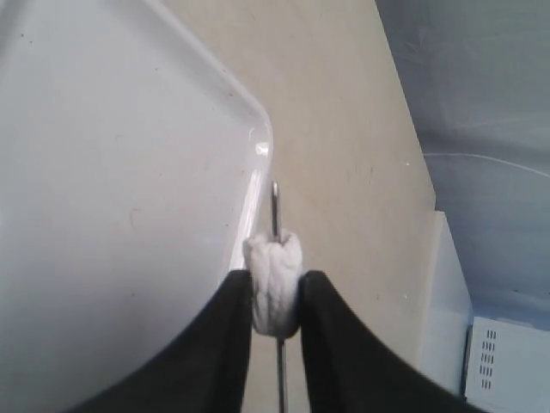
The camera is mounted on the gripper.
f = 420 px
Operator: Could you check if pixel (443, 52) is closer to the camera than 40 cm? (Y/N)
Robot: N
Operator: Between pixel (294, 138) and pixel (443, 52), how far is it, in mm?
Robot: 494 mm
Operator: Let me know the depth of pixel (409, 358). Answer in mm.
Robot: 759 mm
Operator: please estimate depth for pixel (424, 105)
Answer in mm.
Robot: 851 mm
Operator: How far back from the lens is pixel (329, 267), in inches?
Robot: 17.3 in
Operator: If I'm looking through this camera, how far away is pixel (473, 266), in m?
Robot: 1.424 m
